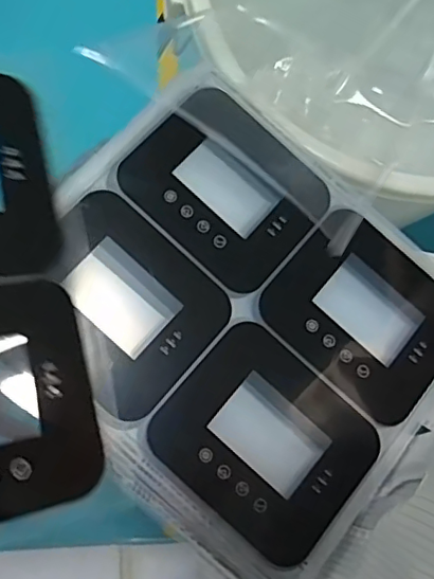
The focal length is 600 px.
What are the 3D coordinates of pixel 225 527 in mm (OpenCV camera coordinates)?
(6, 169, 425)

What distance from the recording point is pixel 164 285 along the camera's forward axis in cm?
45.7

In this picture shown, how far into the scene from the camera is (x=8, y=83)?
0.361 metres

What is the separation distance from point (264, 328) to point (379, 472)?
0.143m

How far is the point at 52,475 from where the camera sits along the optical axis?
32.2 cm

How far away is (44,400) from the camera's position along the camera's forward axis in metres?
0.330

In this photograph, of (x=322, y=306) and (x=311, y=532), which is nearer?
(x=311, y=532)

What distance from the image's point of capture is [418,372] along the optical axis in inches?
19.07

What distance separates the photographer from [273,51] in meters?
0.874

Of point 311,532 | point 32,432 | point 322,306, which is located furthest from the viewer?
point 322,306

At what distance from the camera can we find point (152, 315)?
45.0cm

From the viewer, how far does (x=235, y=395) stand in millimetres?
450

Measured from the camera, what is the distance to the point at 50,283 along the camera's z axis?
0.347 m

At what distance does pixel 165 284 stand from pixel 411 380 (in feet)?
0.680

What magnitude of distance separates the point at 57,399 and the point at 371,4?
0.573 meters

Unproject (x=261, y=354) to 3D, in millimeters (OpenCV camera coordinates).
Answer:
(34, 50, 462)

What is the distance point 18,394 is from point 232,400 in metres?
0.176

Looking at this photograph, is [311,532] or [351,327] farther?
[351,327]

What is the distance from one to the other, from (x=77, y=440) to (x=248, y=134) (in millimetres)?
290

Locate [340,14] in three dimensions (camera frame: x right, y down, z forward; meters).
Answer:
(0.143, -0.321, 0.713)

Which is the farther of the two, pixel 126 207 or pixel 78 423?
pixel 126 207

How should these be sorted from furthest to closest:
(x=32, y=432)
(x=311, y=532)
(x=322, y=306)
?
(x=322, y=306) > (x=311, y=532) > (x=32, y=432)

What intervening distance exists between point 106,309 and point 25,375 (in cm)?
12.2
